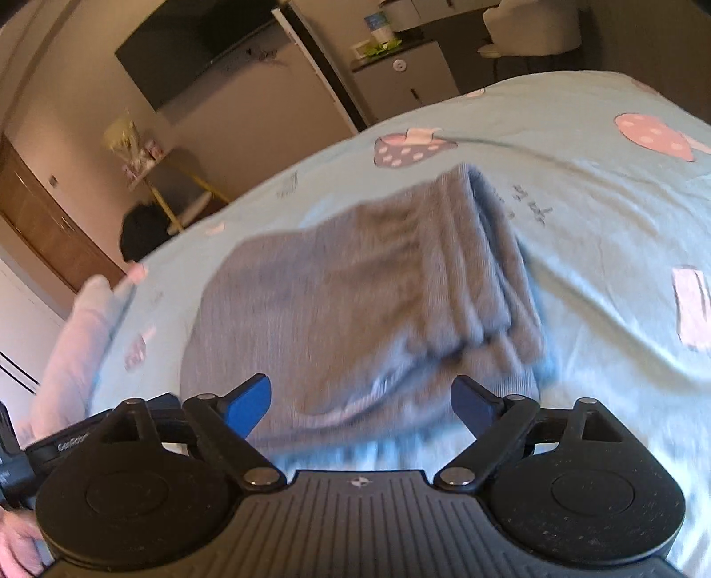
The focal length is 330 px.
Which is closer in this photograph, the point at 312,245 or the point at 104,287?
the point at 312,245

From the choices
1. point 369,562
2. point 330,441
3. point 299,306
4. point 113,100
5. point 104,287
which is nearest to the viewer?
point 369,562

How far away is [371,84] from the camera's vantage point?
119.9cm

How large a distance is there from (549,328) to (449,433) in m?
0.10

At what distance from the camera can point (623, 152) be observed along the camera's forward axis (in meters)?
0.27

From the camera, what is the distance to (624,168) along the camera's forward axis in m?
0.25

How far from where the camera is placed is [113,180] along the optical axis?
1825mm

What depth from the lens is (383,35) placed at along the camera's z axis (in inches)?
48.05

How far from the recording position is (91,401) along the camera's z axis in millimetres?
547

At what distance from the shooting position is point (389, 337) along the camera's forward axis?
0.20 meters

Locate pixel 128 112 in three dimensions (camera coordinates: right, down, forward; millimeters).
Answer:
(-1392, -1145, 1398)

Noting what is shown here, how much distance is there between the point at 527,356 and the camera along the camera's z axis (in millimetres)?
171

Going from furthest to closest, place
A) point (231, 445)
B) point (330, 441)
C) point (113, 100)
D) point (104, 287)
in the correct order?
point (113, 100), point (104, 287), point (330, 441), point (231, 445)

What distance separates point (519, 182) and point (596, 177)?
9.0 cm

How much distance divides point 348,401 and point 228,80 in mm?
1988

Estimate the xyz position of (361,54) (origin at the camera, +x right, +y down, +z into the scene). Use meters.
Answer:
(0.007, -1.193, 1.283)

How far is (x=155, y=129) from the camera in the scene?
5.343ft

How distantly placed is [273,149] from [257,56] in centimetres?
59.3

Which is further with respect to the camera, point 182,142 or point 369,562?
point 182,142

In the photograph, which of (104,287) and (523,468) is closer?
(523,468)

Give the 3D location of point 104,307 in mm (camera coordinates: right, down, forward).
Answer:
(-655, 13, 675)

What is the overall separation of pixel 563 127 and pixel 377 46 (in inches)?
49.04

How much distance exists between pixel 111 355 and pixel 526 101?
97.9 cm
